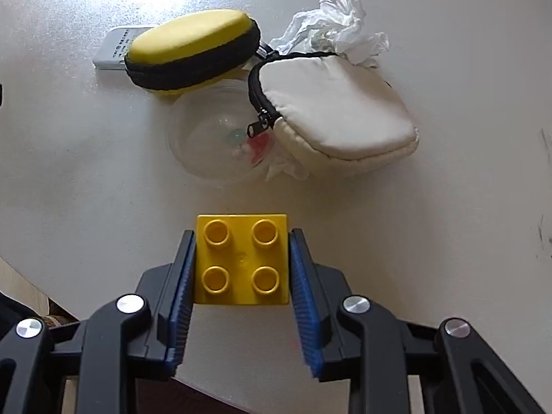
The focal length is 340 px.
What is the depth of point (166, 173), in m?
0.19
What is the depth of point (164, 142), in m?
0.20
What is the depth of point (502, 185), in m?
0.16
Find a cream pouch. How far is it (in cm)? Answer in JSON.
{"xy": [330, 111], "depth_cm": 15.2}
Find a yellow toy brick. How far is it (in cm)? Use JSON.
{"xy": [241, 252], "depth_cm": 11.0}
